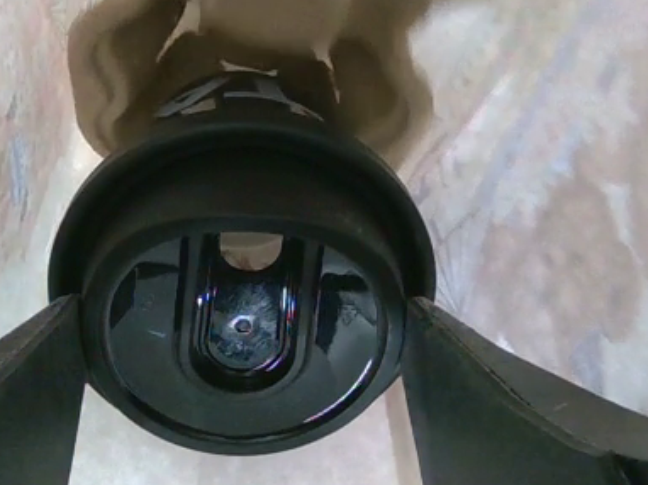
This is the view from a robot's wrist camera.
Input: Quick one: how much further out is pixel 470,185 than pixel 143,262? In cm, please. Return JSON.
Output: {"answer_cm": 14.8}
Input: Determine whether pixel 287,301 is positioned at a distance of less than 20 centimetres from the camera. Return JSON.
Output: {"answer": true}
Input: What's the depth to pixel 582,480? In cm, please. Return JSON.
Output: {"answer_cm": 7.1}
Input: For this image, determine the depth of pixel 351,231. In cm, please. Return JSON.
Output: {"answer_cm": 13.2}
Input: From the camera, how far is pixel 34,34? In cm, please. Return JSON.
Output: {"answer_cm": 23.4}
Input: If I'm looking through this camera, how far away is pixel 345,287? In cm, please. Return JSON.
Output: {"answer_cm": 14.1}
